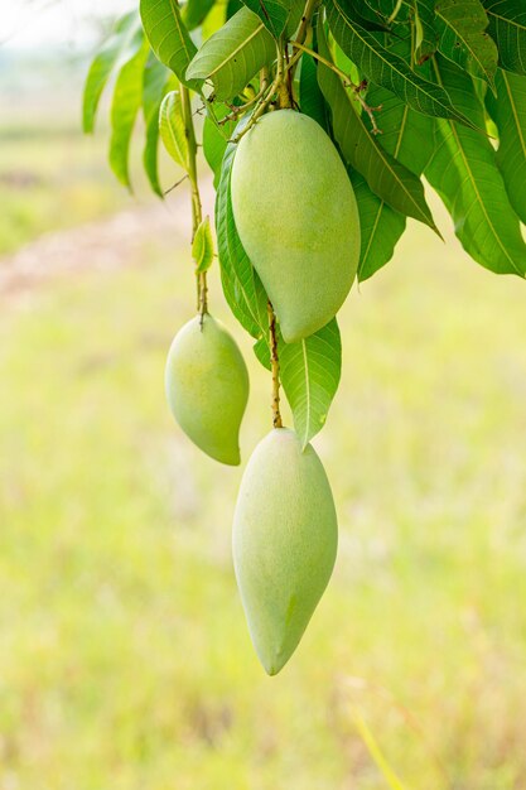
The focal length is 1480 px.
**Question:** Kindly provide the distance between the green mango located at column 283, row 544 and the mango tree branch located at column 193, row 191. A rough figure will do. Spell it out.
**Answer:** Twenty-four centimetres

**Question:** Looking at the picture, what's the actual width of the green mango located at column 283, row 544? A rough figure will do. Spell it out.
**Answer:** Six centimetres

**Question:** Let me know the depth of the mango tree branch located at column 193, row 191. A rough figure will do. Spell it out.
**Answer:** Ninety-eight centimetres

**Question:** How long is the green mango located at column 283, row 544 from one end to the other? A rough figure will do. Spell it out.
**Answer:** Fifteen centimetres

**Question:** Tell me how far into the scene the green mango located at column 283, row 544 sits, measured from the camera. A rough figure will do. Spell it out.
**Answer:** Ninety centimetres

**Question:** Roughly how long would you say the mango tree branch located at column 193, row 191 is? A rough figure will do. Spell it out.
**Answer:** Sixteen centimetres

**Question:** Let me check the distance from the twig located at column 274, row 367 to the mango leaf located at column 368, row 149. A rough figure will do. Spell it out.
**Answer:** Fifteen centimetres

